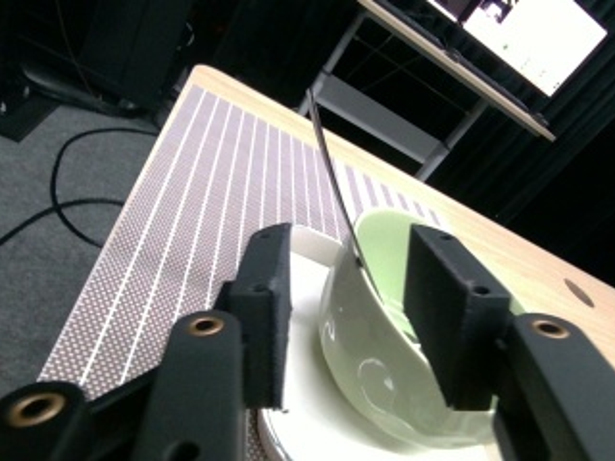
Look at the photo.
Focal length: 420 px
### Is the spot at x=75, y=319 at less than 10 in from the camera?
yes

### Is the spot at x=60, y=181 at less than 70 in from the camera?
yes

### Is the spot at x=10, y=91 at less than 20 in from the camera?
no

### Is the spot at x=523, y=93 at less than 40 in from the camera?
no

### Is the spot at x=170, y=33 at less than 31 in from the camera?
no

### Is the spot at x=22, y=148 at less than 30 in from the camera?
no

